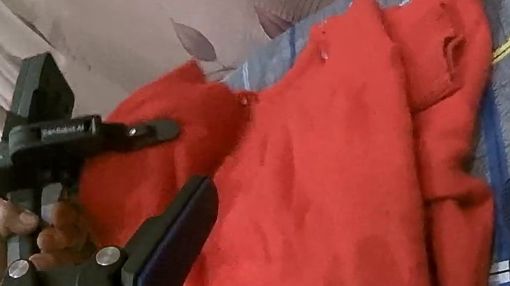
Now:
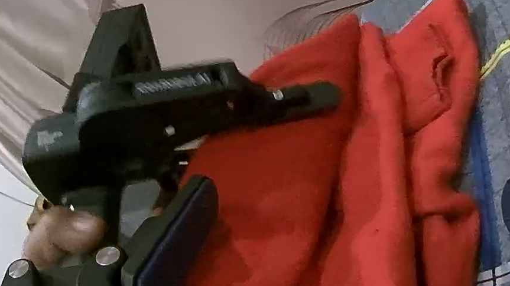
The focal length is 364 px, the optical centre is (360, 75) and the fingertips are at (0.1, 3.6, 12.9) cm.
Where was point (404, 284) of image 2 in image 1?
[414, 273]
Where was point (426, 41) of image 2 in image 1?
[437, 19]
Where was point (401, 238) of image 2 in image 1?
[410, 224]
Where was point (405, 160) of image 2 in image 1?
[413, 139]
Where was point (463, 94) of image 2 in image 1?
[475, 76]
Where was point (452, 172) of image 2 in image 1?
[464, 155]
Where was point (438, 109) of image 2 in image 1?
[449, 89]
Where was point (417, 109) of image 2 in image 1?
[426, 87]
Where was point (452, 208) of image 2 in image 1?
[465, 193]
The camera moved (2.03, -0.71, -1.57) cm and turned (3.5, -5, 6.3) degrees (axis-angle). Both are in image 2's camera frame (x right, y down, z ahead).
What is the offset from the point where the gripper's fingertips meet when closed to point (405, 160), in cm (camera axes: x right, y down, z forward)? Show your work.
Same point in image 1: (413, 139)
Lens distortion: small
With the camera's turn undone = (413, 139) rotated by (-3.5, 5, -6.3) degrees = (455, 155)
Shift in x = 455 - 405 = 50 px
Pixels from centre = 455 - 360 = 95 px
Depth = (focal length · move right - pixels from centre · move ahead) / shift = (364 · 2.03 - 95 · (-1.57)) / 50 = (738.92 - (-149.15)) / 50 = 888.07 / 50 = 17.8 cm
Right of the camera = (x - centre x) · depth / focal length = (405 - 360) · 17.8 / 364 = 2.2 cm
Down from the camera = (y - centre y) · depth / focal length = (160 - 75) · 17.8 / 364 = 4.2 cm
Offset = (right, down, depth) - fingertips = (2.2, 4.2, 17.8) - (0.1, 3.6, 12.9) = (2.1, 0.6, 4.9) cm
Would closing now pinch that exact spot? no
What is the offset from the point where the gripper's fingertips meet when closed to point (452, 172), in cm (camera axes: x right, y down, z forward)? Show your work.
Same point in image 1: (464, 155)
Lens distortion: small
With the camera's turn undone = (464, 155) rotated by (-3.5, 5, -6.3) degrees = (511, 167)
Shift in x = 511 - 452 = 59 px
Pixels from centre = 511 - 360 = 151 px
Depth = (focal length · move right - pixels from centre · move ahead) / shift = (364 · 2.03 - 151 · (-1.57)) / 59 = (738.92 - (-237.07)) / 59 = 975.99 / 59 = 16.5 cm
Right of the camera ≈ 4.4 cm
Down from the camera ≈ 4.6 cm
Offset = (right, down, depth) - fingertips = (4.4, 4.6, 16.5) - (0.1, 3.6, 12.9) = (4.3, 1.0, 3.6) cm
Would closing now pinch that exact spot? no
